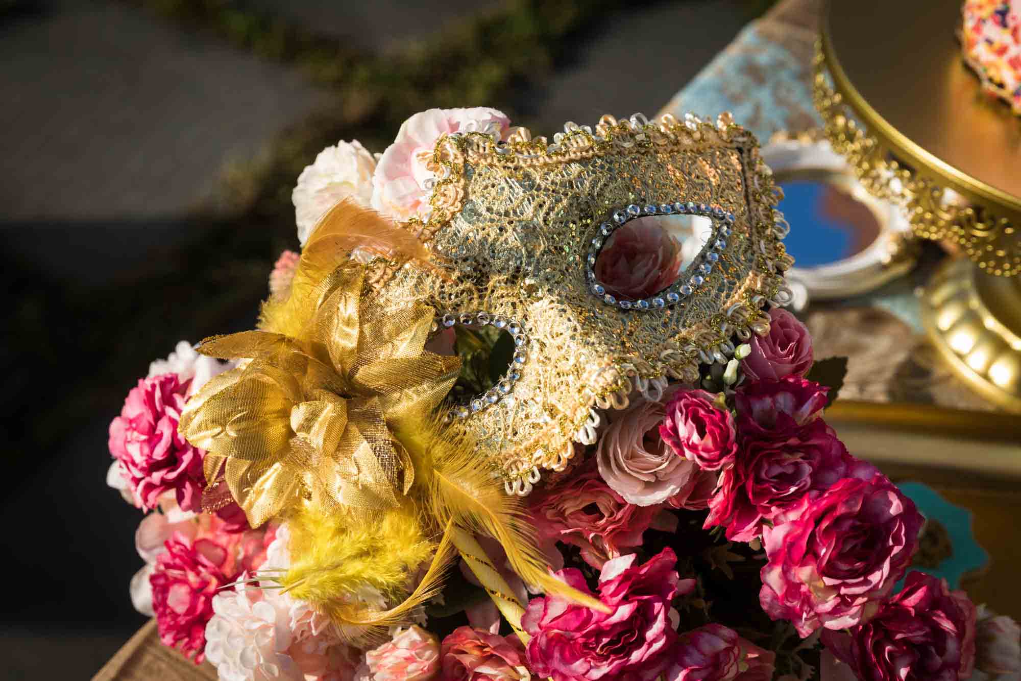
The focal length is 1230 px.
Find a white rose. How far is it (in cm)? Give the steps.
Location: (332, 183)
Opposite edges: (295, 220), (365, 150)
Apparent span = sqrt((365 - 295)**2 + (220 - 150)**2) = 99 px
True span ~ 4.0 cm
Depth = focal length * true span / apparent span = 1230 * 4.0 / 99 = 49.7 cm
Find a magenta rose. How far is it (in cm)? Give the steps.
Location: (779, 477)
Opposite edges: (705, 518), (842, 443)
Apparent span = sqrt((842 - 705)**2 + (518 - 443)**2) = 156 px
True span ~ 5.5 cm
Depth = focal length * true span / apparent span = 1230 * 5.5 / 156 = 43.4 cm
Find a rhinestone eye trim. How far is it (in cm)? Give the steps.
Location: (695, 267)
Opposite edges: (586, 279), (733, 226)
Apparent span = sqrt((733 - 586)**2 + (279 - 226)**2) = 156 px
True span ~ 6.0 cm
Depth = focal length * true span / apparent span = 1230 * 6.0 / 156 = 47.3 cm
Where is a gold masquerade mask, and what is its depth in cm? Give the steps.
Location: (554, 286)
Opposite edges: (380, 314), (769, 173)
Apparent span = sqrt((769 - 380)**2 + (314 - 173)**2) = 414 px
True span ~ 15.5 cm
Depth = focal length * true span / apparent span = 1230 * 15.5 / 414 = 46.1 cm
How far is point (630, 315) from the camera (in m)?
0.462
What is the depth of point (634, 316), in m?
0.462
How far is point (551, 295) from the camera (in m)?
0.454
